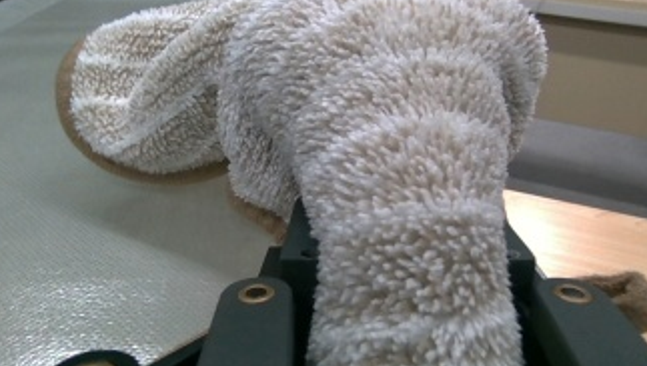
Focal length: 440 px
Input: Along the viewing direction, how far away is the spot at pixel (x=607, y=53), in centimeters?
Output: 132.4 centimeters.
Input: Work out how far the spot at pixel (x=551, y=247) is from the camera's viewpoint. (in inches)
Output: 16.5 inches.
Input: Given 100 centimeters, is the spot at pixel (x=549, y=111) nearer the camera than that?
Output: No.
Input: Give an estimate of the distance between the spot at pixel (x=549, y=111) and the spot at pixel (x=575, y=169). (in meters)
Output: 0.637 meters.
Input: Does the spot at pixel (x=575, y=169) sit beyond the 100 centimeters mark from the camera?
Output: Yes.
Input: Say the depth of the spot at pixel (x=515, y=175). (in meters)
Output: 1.891 meters.
